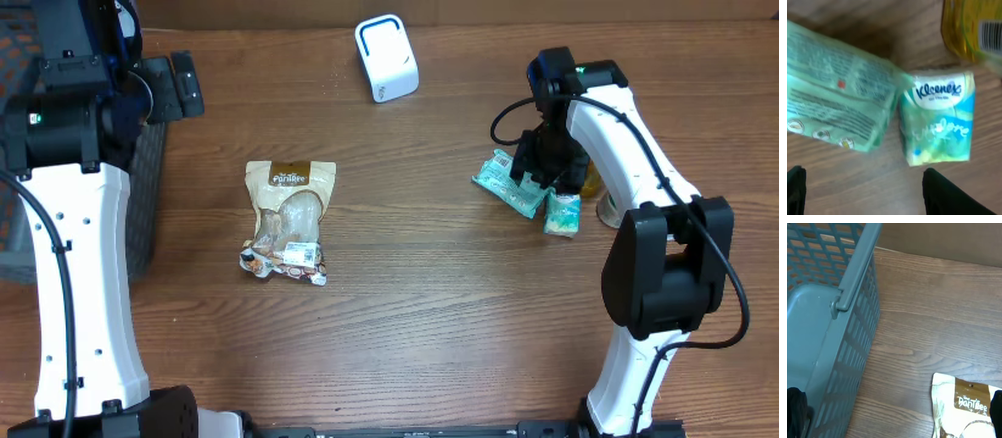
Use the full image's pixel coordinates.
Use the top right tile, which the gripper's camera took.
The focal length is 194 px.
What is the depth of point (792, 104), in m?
0.129
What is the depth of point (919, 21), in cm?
13.7
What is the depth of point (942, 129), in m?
0.138
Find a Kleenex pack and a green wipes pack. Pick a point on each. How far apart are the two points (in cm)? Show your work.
Kleenex pack: at (940, 116), depth ≈ 13.5 cm
Green wipes pack: at (811, 89), depth ≈ 12.6 cm
Offset across the image ≈ 8.9 cm
Depth offset = 13.5 − 12.6 = 0.9 cm
Total distance = √(offset across the image² + depth offset²) = √(8.9² + 0.9²) = 8.9 cm
